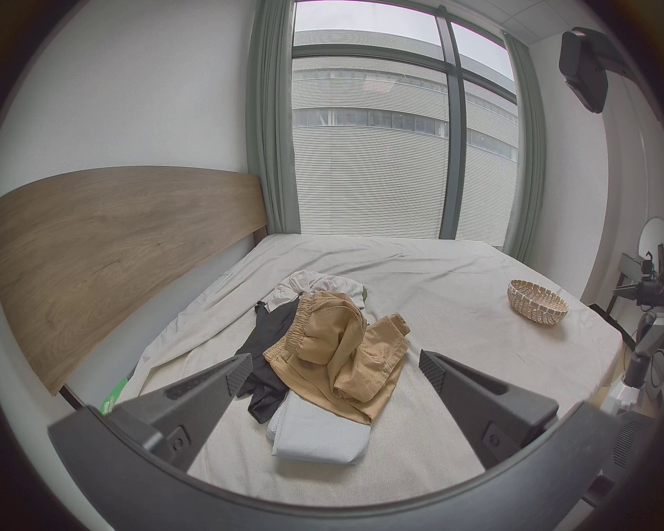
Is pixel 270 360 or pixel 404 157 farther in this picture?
pixel 404 157

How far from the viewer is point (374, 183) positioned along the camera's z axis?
139.3 cm

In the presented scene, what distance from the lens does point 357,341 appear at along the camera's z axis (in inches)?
12.16

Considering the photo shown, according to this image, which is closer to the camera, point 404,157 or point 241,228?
point 241,228

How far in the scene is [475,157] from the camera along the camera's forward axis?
1.17 meters

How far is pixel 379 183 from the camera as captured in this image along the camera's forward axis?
4.571ft

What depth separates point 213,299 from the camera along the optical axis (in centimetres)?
56.6

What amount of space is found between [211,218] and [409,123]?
5.352ft

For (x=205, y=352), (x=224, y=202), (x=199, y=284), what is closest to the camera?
(x=205, y=352)

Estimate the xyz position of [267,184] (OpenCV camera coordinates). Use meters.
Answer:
(-0.490, -0.626, 1.251)

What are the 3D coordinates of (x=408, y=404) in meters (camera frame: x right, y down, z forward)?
(0.149, 0.270, 0.275)

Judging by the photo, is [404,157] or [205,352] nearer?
[205,352]

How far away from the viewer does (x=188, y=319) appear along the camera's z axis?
1.540 ft

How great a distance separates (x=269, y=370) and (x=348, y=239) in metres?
1.11

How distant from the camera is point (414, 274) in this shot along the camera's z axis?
30.57 inches

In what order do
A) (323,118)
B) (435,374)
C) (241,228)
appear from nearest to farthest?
(435,374), (241,228), (323,118)

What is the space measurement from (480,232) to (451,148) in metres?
0.84

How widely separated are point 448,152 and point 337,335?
1820 mm

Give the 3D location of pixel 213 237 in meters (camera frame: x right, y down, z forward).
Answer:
(-0.539, -0.131, 0.725)

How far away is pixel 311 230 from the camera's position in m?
1.53

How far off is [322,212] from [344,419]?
4.697 ft

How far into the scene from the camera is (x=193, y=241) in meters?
0.59

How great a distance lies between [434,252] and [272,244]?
106.7 centimetres
